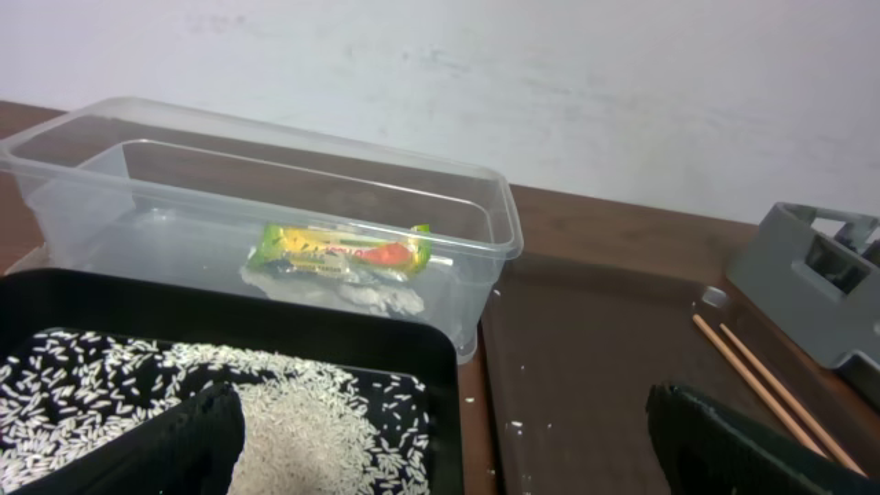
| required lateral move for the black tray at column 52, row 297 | left |
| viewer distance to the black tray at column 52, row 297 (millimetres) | 270 |
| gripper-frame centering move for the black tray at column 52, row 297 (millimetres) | 238 left / 74 down |
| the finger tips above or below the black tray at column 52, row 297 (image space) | below |
